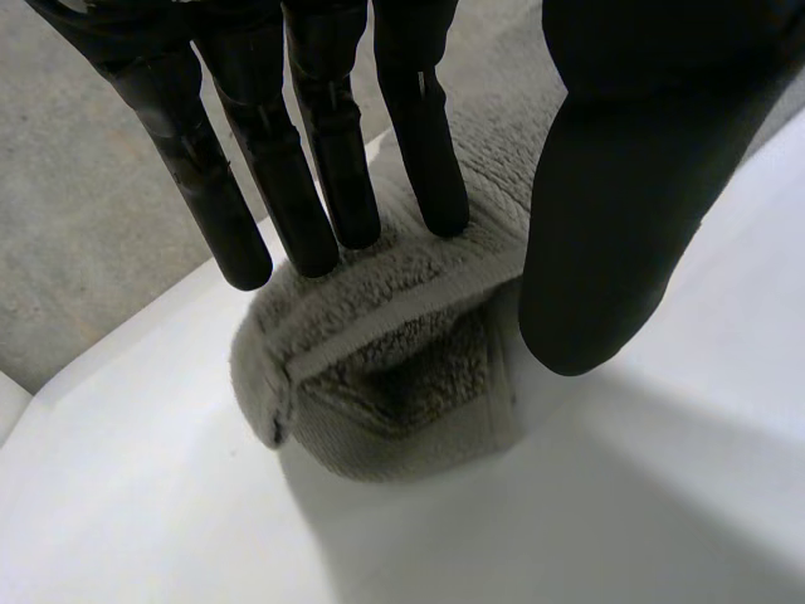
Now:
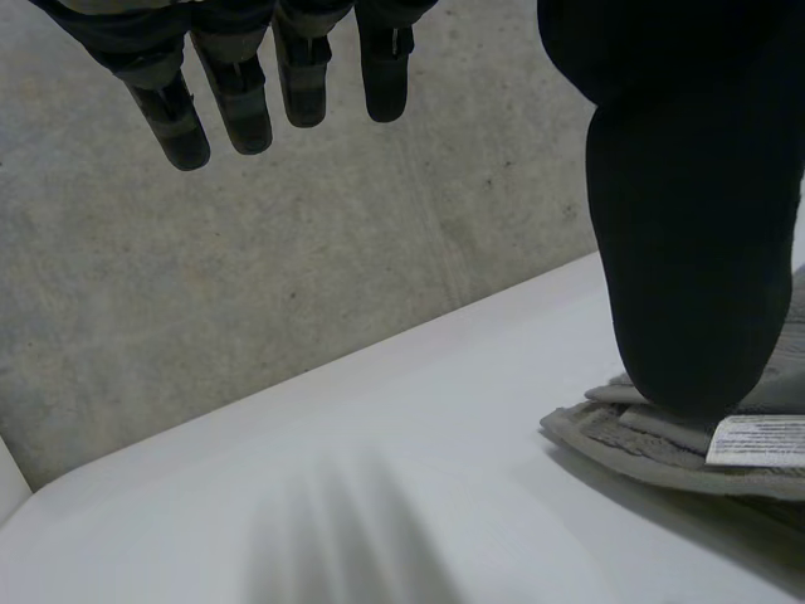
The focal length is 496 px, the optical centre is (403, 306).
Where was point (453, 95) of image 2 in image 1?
out of view
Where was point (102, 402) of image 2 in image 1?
[67, 293]
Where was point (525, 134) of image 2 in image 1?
out of view
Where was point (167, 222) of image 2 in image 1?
[59, 74]
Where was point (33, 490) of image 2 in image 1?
[32, 393]
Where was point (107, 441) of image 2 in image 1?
[88, 331]
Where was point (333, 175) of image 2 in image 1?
out of view
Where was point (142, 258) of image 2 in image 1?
[47, 125]
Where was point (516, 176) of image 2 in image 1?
out of view
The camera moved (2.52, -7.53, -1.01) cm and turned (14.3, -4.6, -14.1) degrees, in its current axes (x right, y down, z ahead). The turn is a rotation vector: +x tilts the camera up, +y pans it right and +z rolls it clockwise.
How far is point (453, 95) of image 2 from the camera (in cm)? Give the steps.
Same point in image 1: out of view, so can't triangulate
Estimated depth ≈ 66.6 cm
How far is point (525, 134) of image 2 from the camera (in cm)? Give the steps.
Same point in image 1: out of view, so can't triangulate
Estimated depth ≈ 70.3 cm
